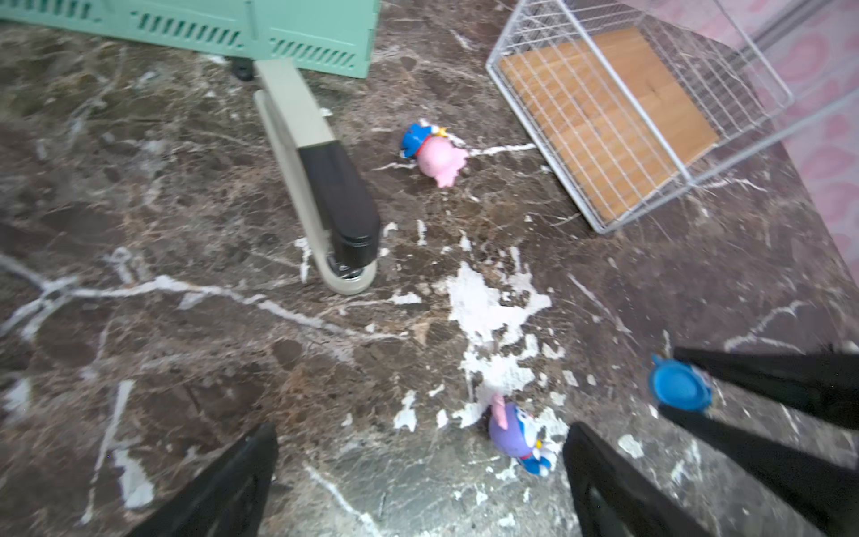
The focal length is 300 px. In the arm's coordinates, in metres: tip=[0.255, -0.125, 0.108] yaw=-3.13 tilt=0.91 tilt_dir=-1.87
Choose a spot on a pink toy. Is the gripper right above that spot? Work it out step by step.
Pink toy: at (440, 157)
Where the gripper would land: (362, 417)
Error right in the image ≈ 0.042 m
Error up in the image ≈ 0.168 m
Image right, in the arm's axes = (cos(yaw), sin(yaw)) = (cos(-3.13), sin(-3.13)) = (-1.000, -0.012)
Image up, in the arm's axes = (-sin(yaw), cos(yaw)) = (0.012, -1.000)
Move = error right × image right + error up × image up = 0.042 × (-1.000, -0.012) + 0.168 × (0.012, -1.000) = (-0.040, -0.169) m
Goal = tip + move = (0.255, -0.125) + (-0.040, -0.169) = (0.215, -0.294) m
Length of the move = √((-0.040)² + (-0.169)²) = 0.174 m
Lined up (within 0.02 m)? 0.174 ≥ 0.02, so no
